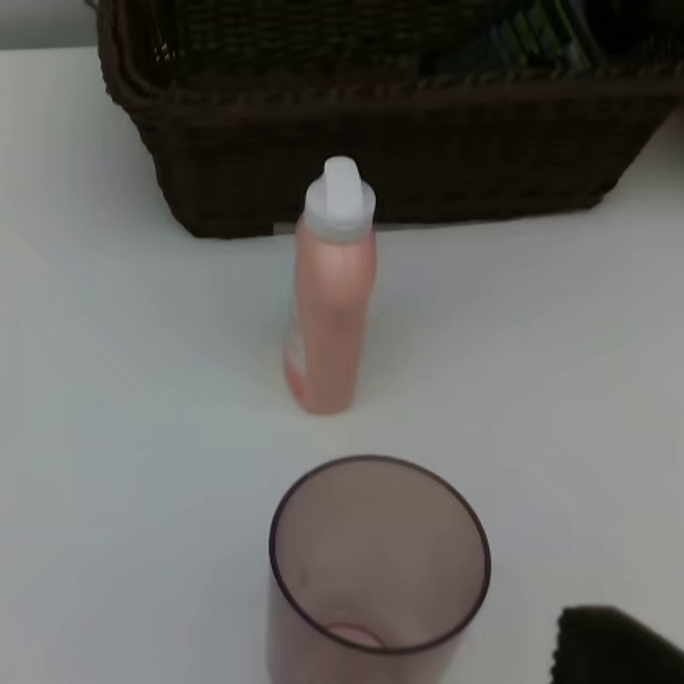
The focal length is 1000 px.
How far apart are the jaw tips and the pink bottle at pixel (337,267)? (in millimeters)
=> Close to 293 mm.
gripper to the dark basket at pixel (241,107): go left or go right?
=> right
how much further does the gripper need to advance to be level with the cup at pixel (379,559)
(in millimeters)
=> 215 mm ahead.
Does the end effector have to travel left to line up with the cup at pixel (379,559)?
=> no
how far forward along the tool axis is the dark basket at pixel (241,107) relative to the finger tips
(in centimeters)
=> 35.5 cm forward.
